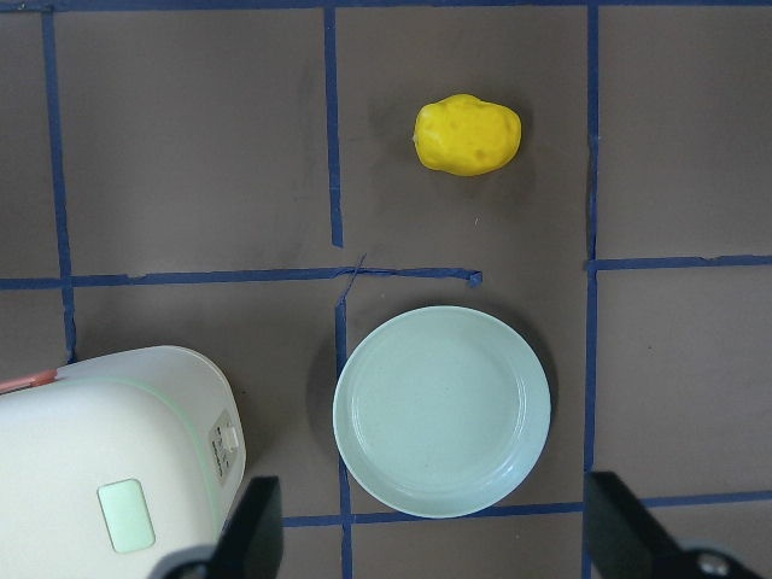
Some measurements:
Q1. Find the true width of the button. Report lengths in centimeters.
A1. 2.7 cm

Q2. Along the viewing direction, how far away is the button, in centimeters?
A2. 33.9 cm

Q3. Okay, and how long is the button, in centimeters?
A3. 4.5 cm

